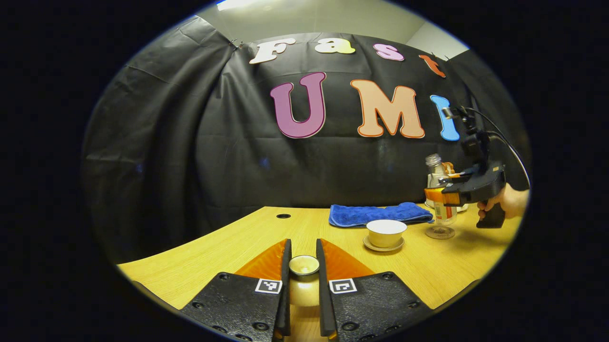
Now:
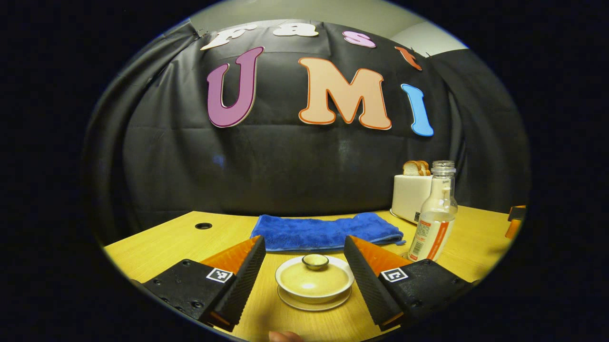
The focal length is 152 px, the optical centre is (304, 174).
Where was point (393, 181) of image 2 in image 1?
[427, 179]
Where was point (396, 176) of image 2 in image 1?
[429, 175]
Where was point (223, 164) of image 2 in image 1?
[296, 167]
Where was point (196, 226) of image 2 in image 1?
[277, 216]
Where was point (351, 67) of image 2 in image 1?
[389, 84]
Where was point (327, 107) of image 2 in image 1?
[377, 123]
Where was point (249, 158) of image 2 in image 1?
[319, 163]
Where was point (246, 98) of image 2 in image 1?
[317, 116]
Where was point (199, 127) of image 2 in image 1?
[272, 136]
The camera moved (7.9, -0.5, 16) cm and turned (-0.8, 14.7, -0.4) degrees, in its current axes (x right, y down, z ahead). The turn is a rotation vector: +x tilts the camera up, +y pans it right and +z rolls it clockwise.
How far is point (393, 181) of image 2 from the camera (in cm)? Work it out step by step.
Match in image 1: (427, 179)
Lens distortion: too large to triangulate
Depth ~ 49.0 cm
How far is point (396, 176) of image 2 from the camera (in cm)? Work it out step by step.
Match in image 1: (429, 175)
Lens distortion: too large to triangulate
Depth ~ 46.7 cm
